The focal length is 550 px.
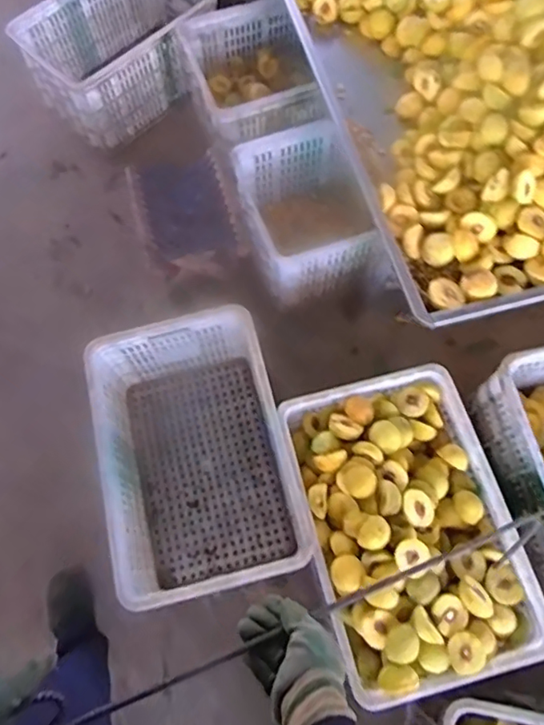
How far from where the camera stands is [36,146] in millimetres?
1597

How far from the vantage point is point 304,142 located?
133.1 cm

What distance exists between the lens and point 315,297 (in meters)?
1.373

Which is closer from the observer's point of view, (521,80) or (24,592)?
(521,80)

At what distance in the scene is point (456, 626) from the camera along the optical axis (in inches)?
37.18

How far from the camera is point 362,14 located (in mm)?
1202

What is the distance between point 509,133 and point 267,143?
0.551 metres

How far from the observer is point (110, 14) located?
1557 millimetres

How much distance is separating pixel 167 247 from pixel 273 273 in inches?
10.27

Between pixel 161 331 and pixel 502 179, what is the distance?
72.7 centimetres

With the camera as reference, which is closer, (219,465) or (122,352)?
(122,352)

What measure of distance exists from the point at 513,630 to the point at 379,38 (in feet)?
3.964

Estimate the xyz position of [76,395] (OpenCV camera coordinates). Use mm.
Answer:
(-474, 78, 1313)

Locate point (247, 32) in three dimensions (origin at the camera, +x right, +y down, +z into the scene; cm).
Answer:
(-6.8, -92.3, 147.8)

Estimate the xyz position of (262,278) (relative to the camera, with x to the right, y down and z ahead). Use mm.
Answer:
(-25, -208, 1335)

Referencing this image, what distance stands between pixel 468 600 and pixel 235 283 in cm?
82.3

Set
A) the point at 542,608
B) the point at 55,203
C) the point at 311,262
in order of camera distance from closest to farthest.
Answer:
the point at 542,608, the point at 311,262, the point at 55,203

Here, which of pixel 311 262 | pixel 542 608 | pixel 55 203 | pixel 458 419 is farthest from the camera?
pixel 55 203

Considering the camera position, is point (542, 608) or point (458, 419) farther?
point (458, 419)

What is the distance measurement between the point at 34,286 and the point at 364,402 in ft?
3.309

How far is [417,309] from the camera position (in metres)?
0.952

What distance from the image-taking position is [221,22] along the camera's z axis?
4.647 ft

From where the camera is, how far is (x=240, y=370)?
135.9cm
